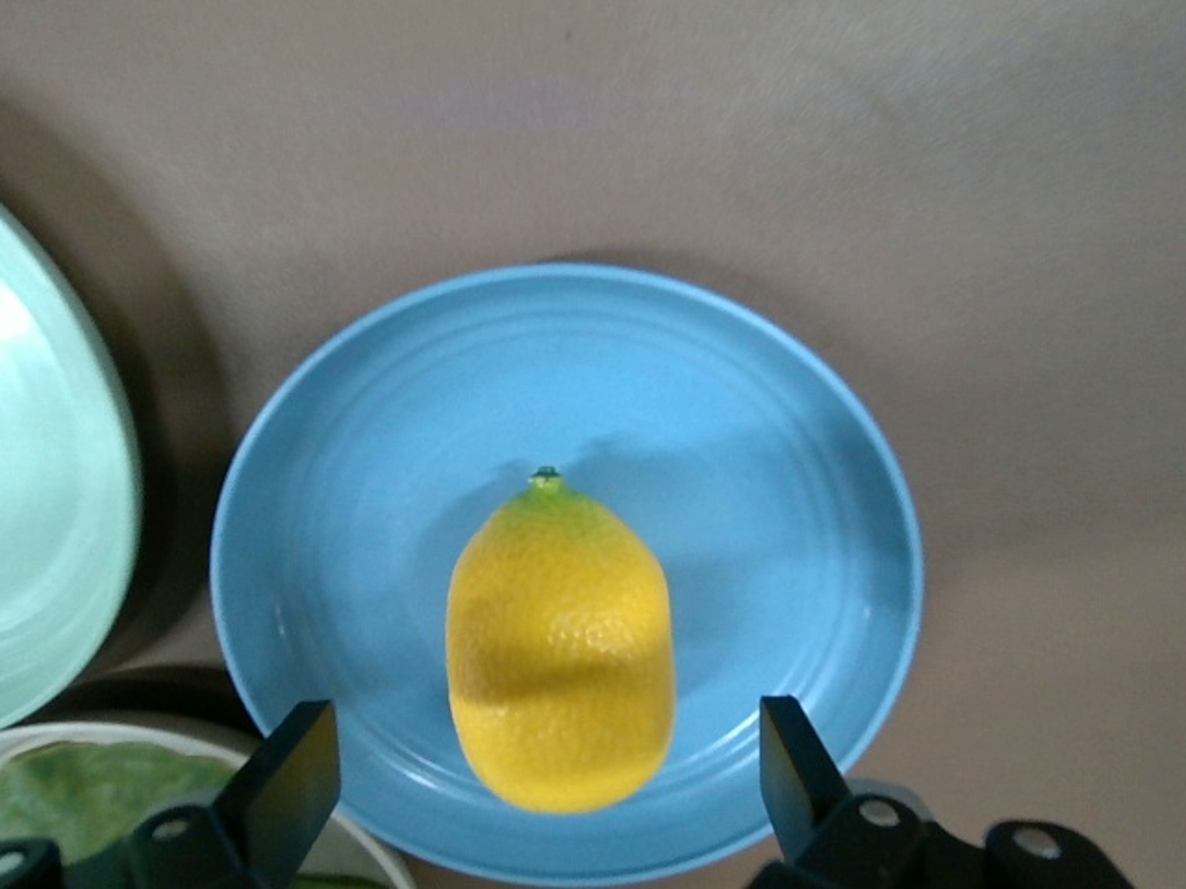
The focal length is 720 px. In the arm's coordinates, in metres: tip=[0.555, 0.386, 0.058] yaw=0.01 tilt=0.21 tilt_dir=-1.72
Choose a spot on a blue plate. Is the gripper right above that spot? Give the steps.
Blue plate: pixel (369, 463)
Where the gripper would land: (550, 708)
Offset right in the picture ≈ -0.055 m
Offset up in the picture ≈ 0.041 m
Picture right, in the arm's axes = (cos(yaw), sin(yaw)) = (cos(0.01), sin(0.01)) = (1.000, 0.010)
Picture up, in the arm's axes = (-sin(yaw), cos(yaw)) = (-0.010, 1.000)
Move = offset right · picture right + offset up · picture up = -0.055 · (1.000, 0.010) + 0.041 · (-0.010, 1.000) = (-0.055, 0.040) m
Goal = tip + move = (0.555, 0.386) + (-0.055, 0.040) = (0.500, 0.426) m
Distance to move = √((-0.055)² + 0.040²) = 0.068 m
Lined up (within 0.02 m)? 0.068 ≥ 0.02, so no
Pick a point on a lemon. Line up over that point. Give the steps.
Lemon: pixel (556, 641)
Where the gripper would land: (550, 708)
Offset right in the picture ≈ 0.001 m
Offset up in the picture ≈ 0.015 m
Picture right, in the arm's axes = (cos(yaw), sin(yaw)) = (cos(0.01), sin(0.01)) = (1.000, 0.010)
Picture up, in the arm's axes = (-sin(yaw), cos(yaw)) = (-0.010, 1.000)
Move = offset right · picture right + offset up · picture up = 0.001 · (1.000, 0.010) + 0.015 · (-0.010, 1.000) = (0.001, 0.015) m
Goal = tip + move = (0.555, 0.386) + (0.001, 0.015) = (0.556, 0.401) m
Distance to move = √(0.001² + 0.015²) = 0.015 m
Lined up before the move (within 0.02 m)? 0.015 < 0.02, so yes
